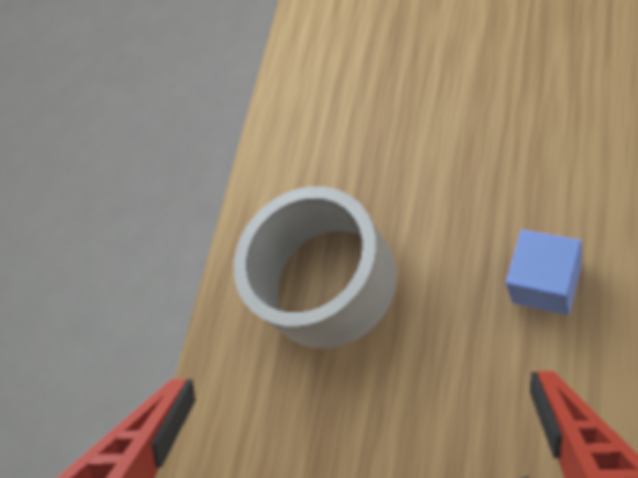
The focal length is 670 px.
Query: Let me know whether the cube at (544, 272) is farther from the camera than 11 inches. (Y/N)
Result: Y
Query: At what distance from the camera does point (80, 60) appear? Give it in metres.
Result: About 1.768 metres.
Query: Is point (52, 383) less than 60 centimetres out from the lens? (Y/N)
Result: N
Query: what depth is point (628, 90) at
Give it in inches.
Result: Its depth is about 16.7 inches.
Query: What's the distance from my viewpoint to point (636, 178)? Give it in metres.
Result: Around 0.398 metres.
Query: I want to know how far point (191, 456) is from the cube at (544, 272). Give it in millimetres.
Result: approx 249 millimetres
